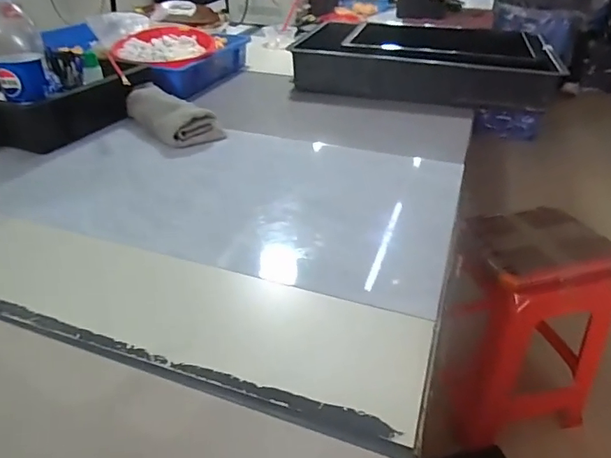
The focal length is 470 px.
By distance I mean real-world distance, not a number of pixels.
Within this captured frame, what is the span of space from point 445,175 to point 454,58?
1.340 feet

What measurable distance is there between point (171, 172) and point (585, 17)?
250.1 cm

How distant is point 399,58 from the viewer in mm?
1043

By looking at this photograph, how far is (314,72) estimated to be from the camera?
1.092 m

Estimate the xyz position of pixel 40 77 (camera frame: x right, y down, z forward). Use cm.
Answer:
(-44.4, -25.3, 77.5)

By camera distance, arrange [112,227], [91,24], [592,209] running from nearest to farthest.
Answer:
1. [112,227]
2. [91,24]
3. [592,209]

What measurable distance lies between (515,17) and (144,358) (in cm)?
258.9

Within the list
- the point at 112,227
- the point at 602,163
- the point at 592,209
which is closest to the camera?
the point at 112,227

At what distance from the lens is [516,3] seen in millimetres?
2333

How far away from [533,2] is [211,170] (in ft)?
7.338

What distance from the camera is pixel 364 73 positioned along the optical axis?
1.076 metres

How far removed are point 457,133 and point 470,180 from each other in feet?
5.009

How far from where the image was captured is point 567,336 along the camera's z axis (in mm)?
1249

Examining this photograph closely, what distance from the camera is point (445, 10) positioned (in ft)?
5.945

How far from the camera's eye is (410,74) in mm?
1049

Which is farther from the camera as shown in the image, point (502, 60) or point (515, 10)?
point (515, 10)

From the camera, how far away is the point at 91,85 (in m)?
0.863

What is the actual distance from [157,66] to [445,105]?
643 millimetres

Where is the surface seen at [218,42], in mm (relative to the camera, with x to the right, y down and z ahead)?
(-226, -484, 1211)

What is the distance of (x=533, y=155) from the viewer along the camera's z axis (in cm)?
249.9

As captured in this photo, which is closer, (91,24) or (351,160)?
(351,160)

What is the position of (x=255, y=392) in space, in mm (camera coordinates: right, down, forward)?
(-43, 141, 402)

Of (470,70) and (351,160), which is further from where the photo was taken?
(470,70)
